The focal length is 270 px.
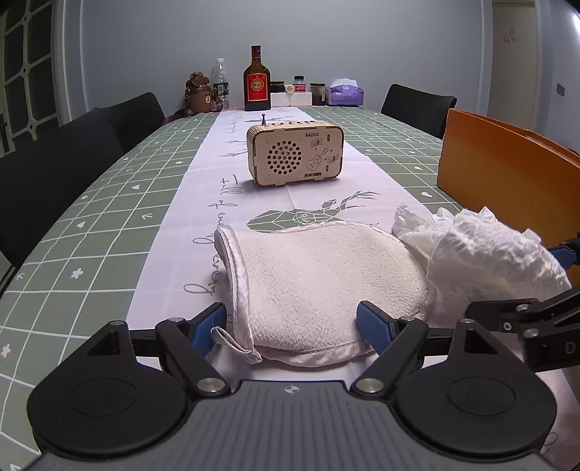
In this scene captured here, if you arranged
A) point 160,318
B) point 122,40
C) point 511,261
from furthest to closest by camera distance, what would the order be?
point 122,40, point 160,318, point 511,261

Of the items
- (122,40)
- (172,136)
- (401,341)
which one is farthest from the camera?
(122,40)

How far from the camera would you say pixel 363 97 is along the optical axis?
110.1 cm

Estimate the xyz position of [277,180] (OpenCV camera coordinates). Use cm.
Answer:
(-1.6, -7.5, 32.5)

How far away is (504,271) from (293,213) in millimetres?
202

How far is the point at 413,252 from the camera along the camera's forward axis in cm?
19.0

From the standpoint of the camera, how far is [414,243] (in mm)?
187

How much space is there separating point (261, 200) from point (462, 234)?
0.216 metres

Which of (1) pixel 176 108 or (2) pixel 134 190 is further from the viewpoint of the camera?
(1) pixel 176 108

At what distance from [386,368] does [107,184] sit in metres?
0.467

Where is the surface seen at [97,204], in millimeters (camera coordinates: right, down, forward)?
(-276, -53, 311)

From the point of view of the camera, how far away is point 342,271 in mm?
188

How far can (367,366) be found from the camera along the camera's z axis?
5.42 inches

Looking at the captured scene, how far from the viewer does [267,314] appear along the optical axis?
0.459 feet

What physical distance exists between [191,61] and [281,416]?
1.212m

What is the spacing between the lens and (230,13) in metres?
0.789

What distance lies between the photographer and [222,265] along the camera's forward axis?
21.0 centimetres

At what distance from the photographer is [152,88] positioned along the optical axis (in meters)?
0.906

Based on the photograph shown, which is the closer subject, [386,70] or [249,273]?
[249,273]

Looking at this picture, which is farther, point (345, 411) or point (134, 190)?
point (134, 190)

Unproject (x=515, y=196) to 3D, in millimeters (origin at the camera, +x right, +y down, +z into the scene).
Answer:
(234, -47, 206)

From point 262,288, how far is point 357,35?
1.252m

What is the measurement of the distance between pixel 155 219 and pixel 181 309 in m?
0.144
